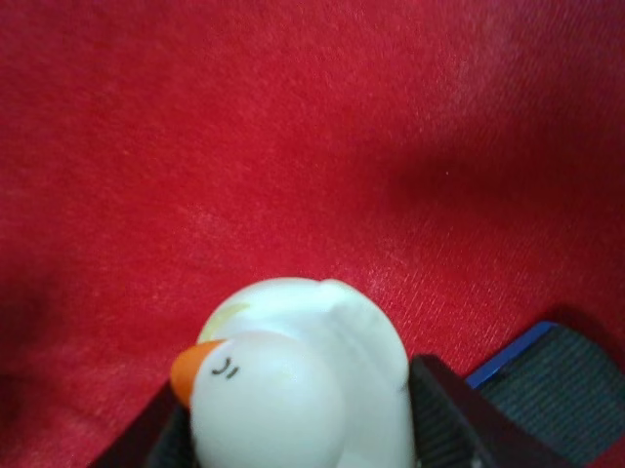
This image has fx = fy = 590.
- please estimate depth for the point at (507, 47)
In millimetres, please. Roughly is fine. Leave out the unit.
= 257
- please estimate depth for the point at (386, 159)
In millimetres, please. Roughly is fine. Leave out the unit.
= 256
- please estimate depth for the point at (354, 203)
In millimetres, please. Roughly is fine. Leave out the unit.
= 256
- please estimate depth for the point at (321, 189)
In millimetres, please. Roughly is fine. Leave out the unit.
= 255
